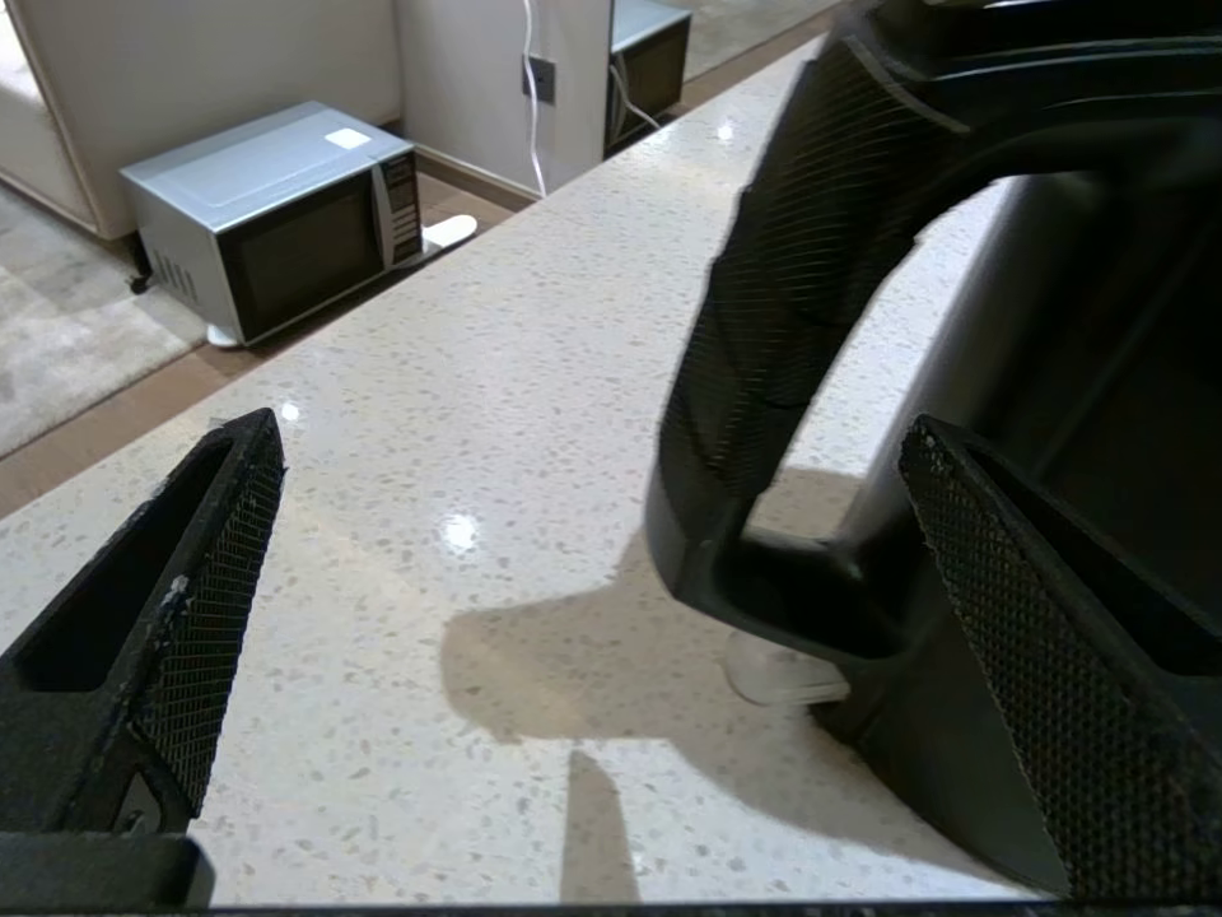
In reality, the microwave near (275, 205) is fifty-five centimetres wide.
